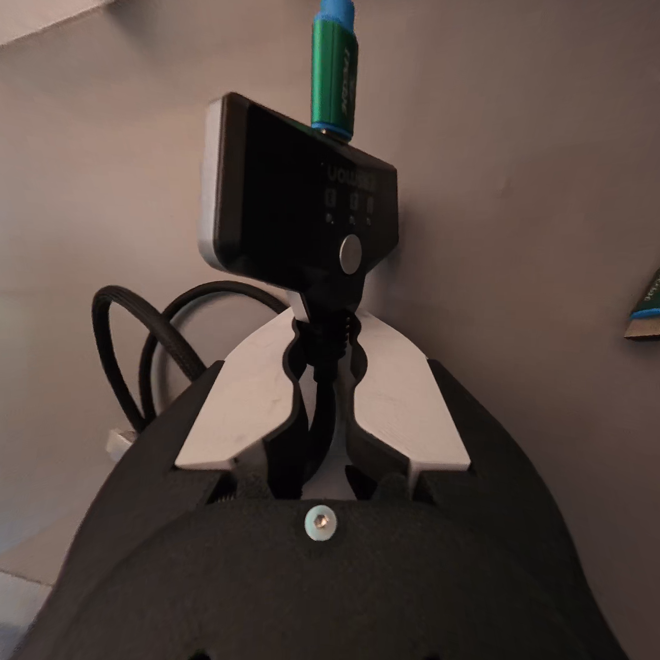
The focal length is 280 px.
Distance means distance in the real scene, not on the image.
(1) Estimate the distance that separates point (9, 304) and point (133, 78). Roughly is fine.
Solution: Approx. 21 centimetres
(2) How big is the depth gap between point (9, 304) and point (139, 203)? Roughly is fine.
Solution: Approx. 4 centimetres
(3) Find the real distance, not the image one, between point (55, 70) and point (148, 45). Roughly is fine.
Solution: Approx. 9 centimetres
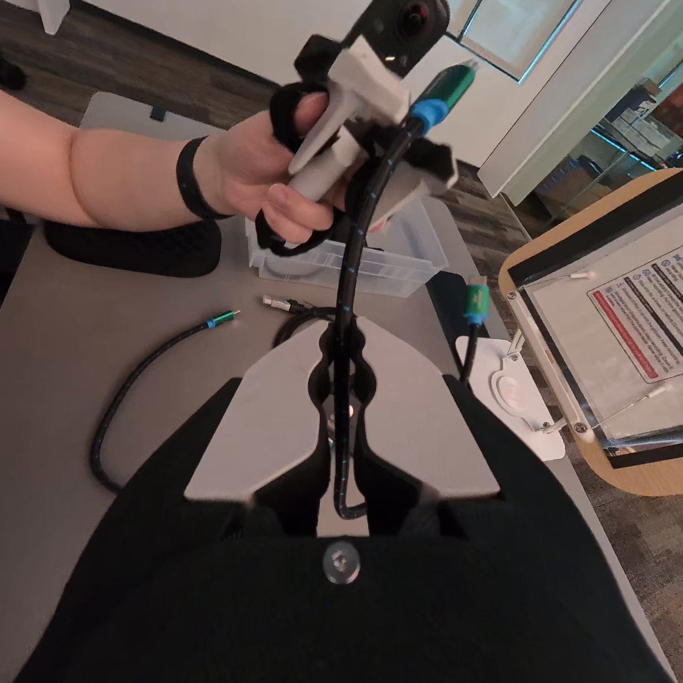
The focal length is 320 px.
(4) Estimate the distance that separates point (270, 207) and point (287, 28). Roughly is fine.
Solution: Approx. 278 centimetres
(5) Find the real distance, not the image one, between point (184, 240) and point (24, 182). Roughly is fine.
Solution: Approx. 15 centimetres
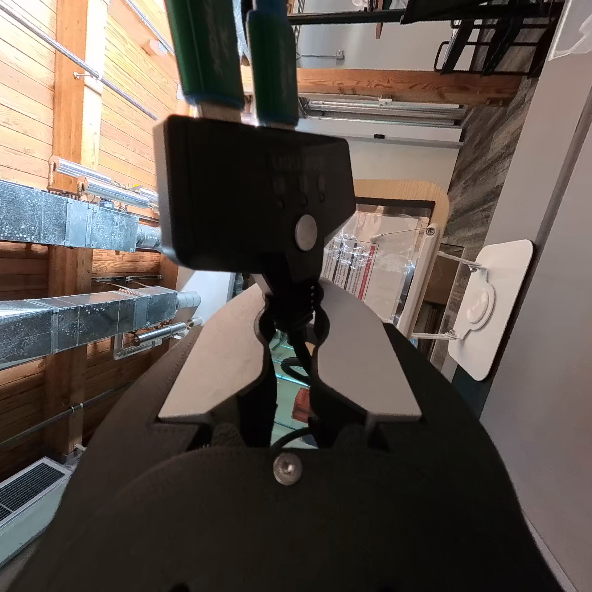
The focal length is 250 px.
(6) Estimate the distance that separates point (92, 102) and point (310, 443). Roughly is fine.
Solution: Approx. 458 centimetres
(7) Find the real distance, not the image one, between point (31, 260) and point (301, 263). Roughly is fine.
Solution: Approx. 285 centimetres
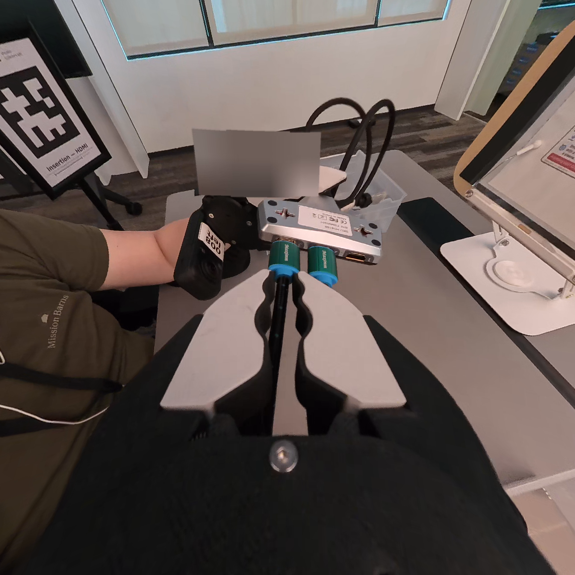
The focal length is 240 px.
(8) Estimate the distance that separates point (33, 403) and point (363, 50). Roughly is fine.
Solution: Approx. 336 centimetres
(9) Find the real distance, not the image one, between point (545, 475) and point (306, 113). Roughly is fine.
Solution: Approx. 314 centimetres
